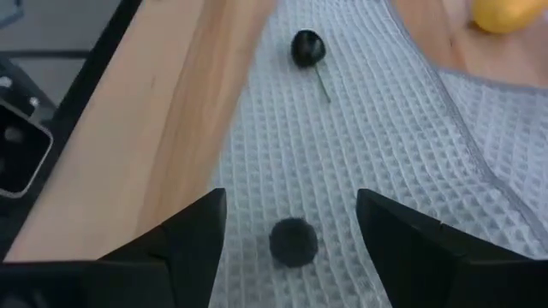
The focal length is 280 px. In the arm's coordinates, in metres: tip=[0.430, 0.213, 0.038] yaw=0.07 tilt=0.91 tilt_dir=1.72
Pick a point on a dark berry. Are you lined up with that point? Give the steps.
Dark berry: at (293, 242)
Where the gripper would land if lowered straight down: (300, 218)
Offset right in the picture ≈ -0.004 m
Offset up in the picture ≈ -0.011 m
Picture right, in the arm's axes = (cos(yaw), sin(yaw)) = (cos(0.07), sin(0.07)) = (0.998, 0.070)
Picture up, in the arm's axes = (-sin(yaw), cos(yaw)) = (-0.070, 0.998)
Move = offset right · picture right + offset up · picture up = -0.004 · (0.998, 0.070) + (-0.011) · (-0.070, 0.998) = (-0.003, -0.011) m
Target = tip + move = (0.430, 0.213) + (-0.003, -0.011) = (0.427, 0.202) m
Length of the move = √((-0.003)² + (-0.011)²) = 0.011 m
Lined up (within 0.02 m)? 0.011 < 0.02, so yes
